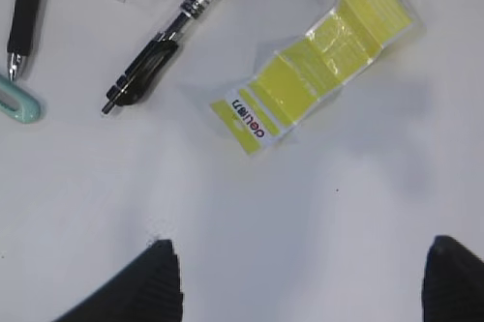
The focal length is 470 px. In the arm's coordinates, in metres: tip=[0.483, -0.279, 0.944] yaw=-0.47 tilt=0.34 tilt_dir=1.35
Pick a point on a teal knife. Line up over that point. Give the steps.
Teal knife: pixel (9, 98)
Going straight down, the gripper lands at: (316, 169)
Gap right in the picture ≈ -0.181 m
Gap up in the picture ≈ 0.040 m
Picture right, in the arm's axes = (cos(yaw), sin(yaw)) = (cos(-0.47), sin(-0.47)) = (0.892, -0.453)
Picture up, in the arm's axes = (-sin(yaw), cos(yaw)) = (0.453, 0.892)
Move = gap right × picture right + gap up × picture up = -0.181 × (0.892, -0.453) + 0.040 × (0.453, 0.892) = (-0.143, 0.118) m
New position = tip + move = (0.483, -0.279) + (-0.143, 0.118) = (0.340, -0.161) m
Distance to move = √((-0.143)² + 0.118²) = 0.185 m
Lined up to begin with (within 0.02 m)? 0.185 ≥ 0.02, so no
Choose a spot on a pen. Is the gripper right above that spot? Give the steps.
Pen: pixel (130, 88)
Going straight down, the gripper lands at: (316, 169)
Gap right in the picture ≈ -0.107 m
Gap up in the picture ≈ 0.047 m
Picture right, in the arm's axes = (cos(yaw), sin(yaw)) = (cos(-0.47), sin(-0.47)) = (0.892, -0.453)
Picture up, in the arm's axes = (-sin(yaw), cos(yaw)) = (0.453, 0.892)
Move = gap right × picture right + gap up × picture up = -0.107 × (0.892, -0.453) + 0.047 × (0.453, 0.892) = (-0.074, 0.090) m
New position = tip + move = (0.483, -0.279) + (-0.074, 0.090) = (0.409, -0.189) m
Distance to move = √((-0.074)² + 0.090²) = 0.117 m
Lined up (within 0.02 m)? 0.117 ≥ 0.02, so no
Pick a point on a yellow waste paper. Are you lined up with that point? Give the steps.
Yellow waste paper: pixel (371, 15)
Going straight down, the gripper lands at: (316, 169)
Gap right in the picture ≈ 0.029 m
Gap up in the picture ≈ 0.083 m
Picture right, in the arm's axes = (cos(yaw), sin(yaw)) = (cos(-0.47), sin(-0.47)) = (0.892, -0.453)
Picture up, in the arm's axes = (-sin(yaw), cos(yaw)) = (0.453, 0.892)
Move = gap right × picture right + gap up × picture up = 0.029 × (0.892, -0.453) + 0.083 × (0.453, 0.892) = (0.063, 0.061) m
New position = tip + move = (0.483, -0.279) + (0.063, 0.061) = (0.546, -0.218) m
Distance to move = √(0.063² + 0.061²) = 0.088 m
Lined up (within 0.02 m)? 0.088 ≥ 0.02, so no
